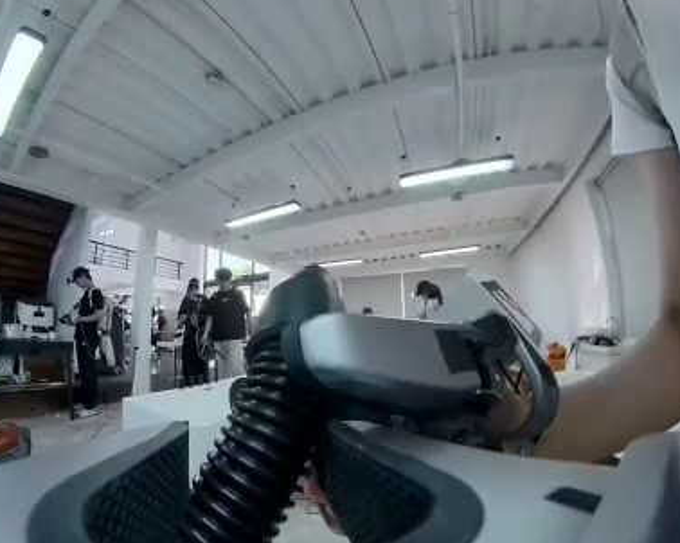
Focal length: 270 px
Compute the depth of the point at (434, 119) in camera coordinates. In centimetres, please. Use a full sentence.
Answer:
In this image, the depth of the point at (434, 119) is roughly 246.0 centimetres.
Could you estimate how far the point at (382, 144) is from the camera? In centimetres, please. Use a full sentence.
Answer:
The distance between the lens and the point at (382, 144) is 280.9 centimetres.
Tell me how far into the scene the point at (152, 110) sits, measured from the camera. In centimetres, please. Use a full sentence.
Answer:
From the lens, the point at (152, 110) is about 179.1 centimetres away.
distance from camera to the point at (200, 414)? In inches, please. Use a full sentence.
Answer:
The distance between the lens and the point at (200, 414) is 48.3 inches.
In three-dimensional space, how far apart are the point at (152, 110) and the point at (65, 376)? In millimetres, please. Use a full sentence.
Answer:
The point at (152, 110) and the point at (65, 376) sit about 3036 millimetres from each other.
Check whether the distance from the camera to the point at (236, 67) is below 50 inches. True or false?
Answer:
false
